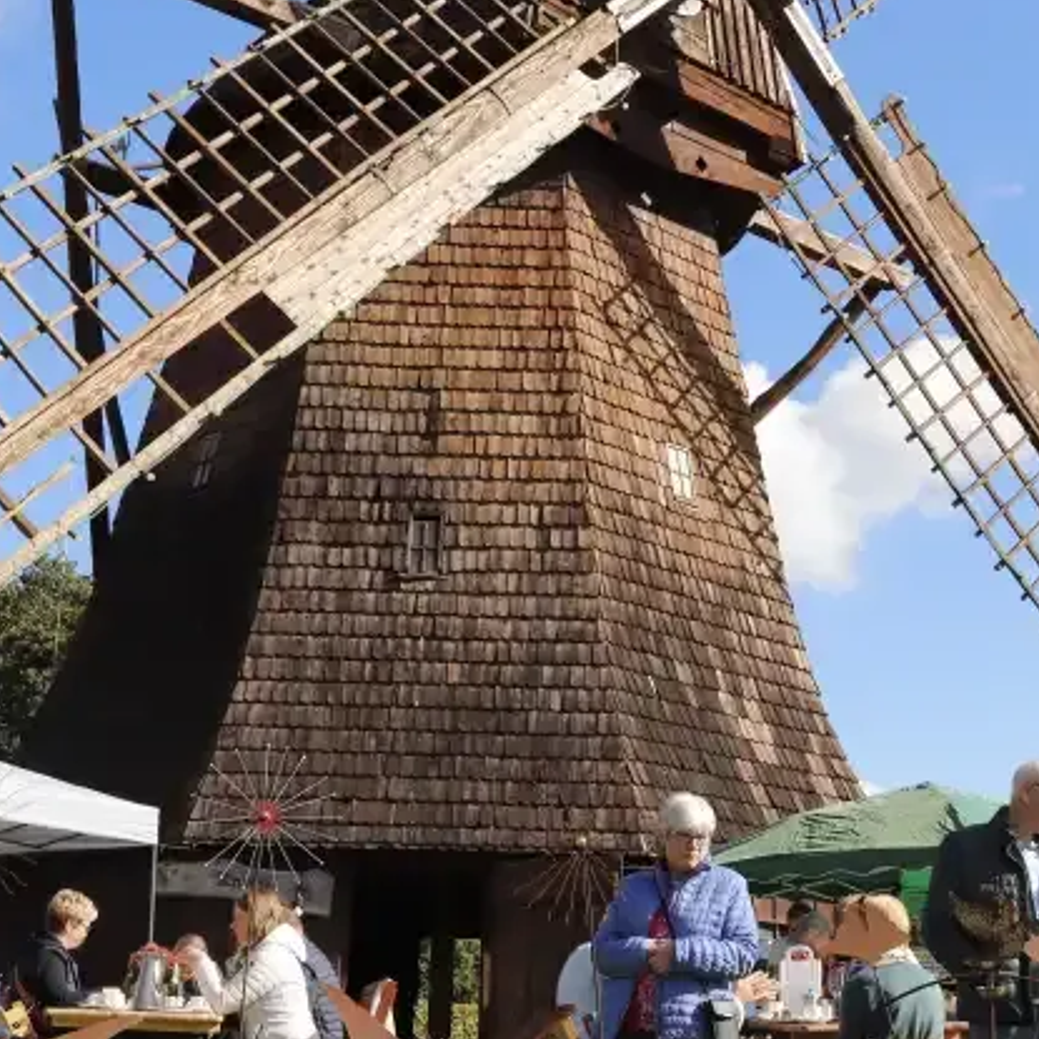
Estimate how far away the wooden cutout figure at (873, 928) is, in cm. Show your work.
Endpoints: (826, 943), (910, 942)
Actual span ≈ 28.8 cm
Span in pixels = √((910 - 826)² + (943 - 942)²) = 84 px
Focal length ≈ 2070 px
Depth = focal length · actual span / span in pixels = 2070 · 28.8 / 84 = 709.7 cm
